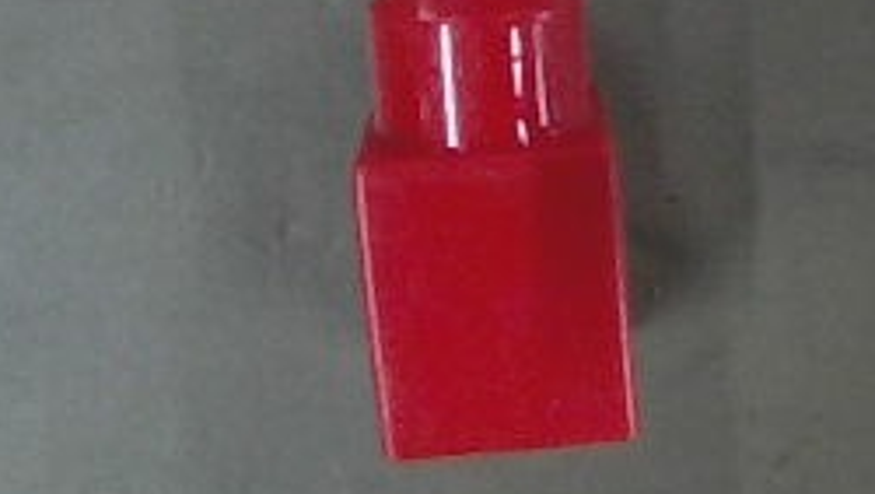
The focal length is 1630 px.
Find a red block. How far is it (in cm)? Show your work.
Position in the image: (484, 166)
Edges: (358, 212), (616, 191)
Span in the image = √((616 - 358)² + (212 - 191)²) = 259 px
Real span ≈ 3.0 cm
Depth = focal length · real span / span in the image = 1630 · 3.0 / 259 = 18.9 cm
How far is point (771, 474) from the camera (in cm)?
23.1
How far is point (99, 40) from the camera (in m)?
0.214
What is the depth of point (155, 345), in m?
0.222
